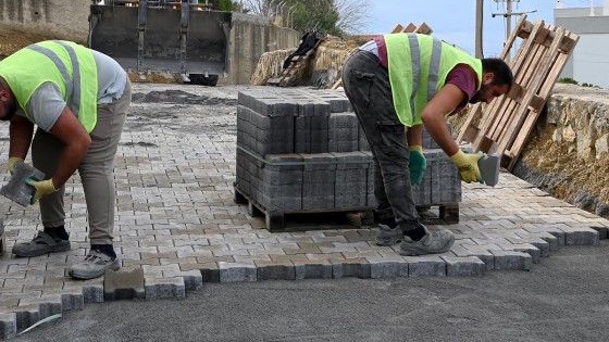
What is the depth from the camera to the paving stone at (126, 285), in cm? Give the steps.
Edge pixels: (103, 283), (144, 283)
Real size across the view ≈ 23.9 cm
Size in the image = 144 - 103 = 41 px
Focal length ≈ 950 px
Depth = focal length · real size / size in the image = 950 · 23.9 / 41 = 553.8 cm
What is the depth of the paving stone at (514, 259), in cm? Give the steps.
Edge pixels: (494, 259), (533, 261)
Real size across the view ≈ 25.3 cm
Size in the image = √((533 - 494)² + (261 - 259)²) = 39 px
Depth = focal length · real size / size in the image = 950 · 25.3 / 39 = 616.3 cm
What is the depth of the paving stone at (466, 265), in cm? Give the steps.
Edge pixels: (446, 266), (486, 266)
Real size across the view ≈ 25.2 cm
Size in the image = 486 - 446 = 40 px
Depth = focal length · real size / size in the image = 950 · 25.2 / 40 = 598.5 cm
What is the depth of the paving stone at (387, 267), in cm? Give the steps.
Edge pixels: (370, 268), (407, 266)
Real size across the view ≈ 23.7 cm
Size in the image = √((407 - 370)² + (268 - 266)²) = 37 px
Depth = focal length · real size / size in the image = 950 · 23.7 / 37 = 608.5 cm
